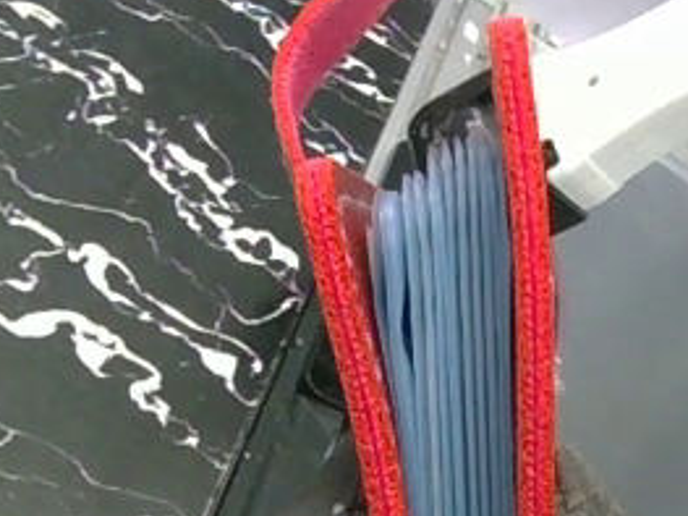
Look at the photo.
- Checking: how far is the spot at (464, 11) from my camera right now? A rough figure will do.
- The z-distance from the camera to the spot at (464, 11) is 82 cm.
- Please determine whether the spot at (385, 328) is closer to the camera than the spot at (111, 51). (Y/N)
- Y
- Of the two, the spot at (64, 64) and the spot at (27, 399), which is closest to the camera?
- From the camera's viewpoint, the closer of the spot at (64, 64) and the spot at (27, 399) is the spot at (27, 399).
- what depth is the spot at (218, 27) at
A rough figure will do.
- The image puts the spot at (218, 27) at a depth of 69 cm.
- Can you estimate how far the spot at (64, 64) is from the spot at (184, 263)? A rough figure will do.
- distance from the spot at (184, 263) to the spot at (64, 64) is roughly 13 cm
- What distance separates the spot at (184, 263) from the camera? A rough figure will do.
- The camera sees the spot at (184, 263) at a depth of 59 cm.
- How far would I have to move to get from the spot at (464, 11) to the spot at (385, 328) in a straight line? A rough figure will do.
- The spot at (385, 328) lies at a distance from the spot at (464, 11) of about 74 cm.
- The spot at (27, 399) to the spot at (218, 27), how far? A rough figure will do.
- In the real scene, the spot at (27, 399) and the spot at (218, 27) are separated by 27 cm, point to point.
